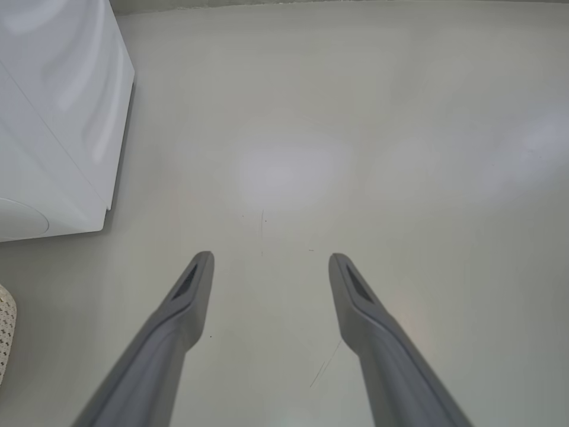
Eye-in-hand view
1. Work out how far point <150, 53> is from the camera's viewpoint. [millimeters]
roughly 621 millimeters
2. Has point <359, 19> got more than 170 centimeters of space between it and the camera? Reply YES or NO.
NO
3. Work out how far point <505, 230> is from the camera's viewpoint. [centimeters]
roughly 41.2 centimeters
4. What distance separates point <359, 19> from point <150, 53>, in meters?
roughly 0.513 meters
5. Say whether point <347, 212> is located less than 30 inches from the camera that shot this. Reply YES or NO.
YES
